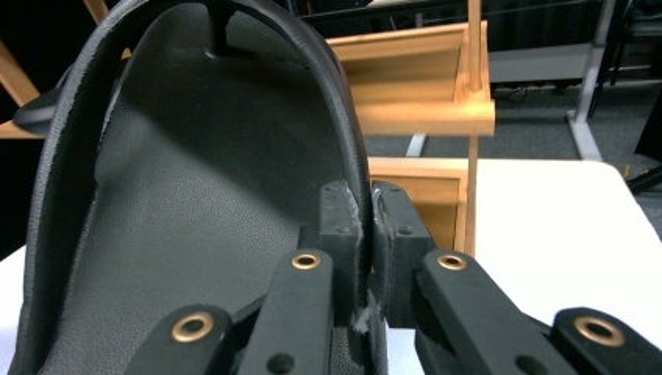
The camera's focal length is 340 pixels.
Operator: Is it the spot at (249, 128) or the spot at (528, 135) that's closer to the camera?
Robot: The spot at (249, 128) is nearer.
Operator: Estimate how far the spot at (156, 63) lies from the spot at (565, 141) in the physical scene.
Robot: It comes to 184.5 centimeters.
Operator: The spot at (569, 28) is less than 300 centimeters from camera, true? Answer yes or no.
Robot: Yes
Operator: What is the distance between the camera and the spot at (583, 241)?
Robot: It's roughly 32.9 centimeters from the lens.
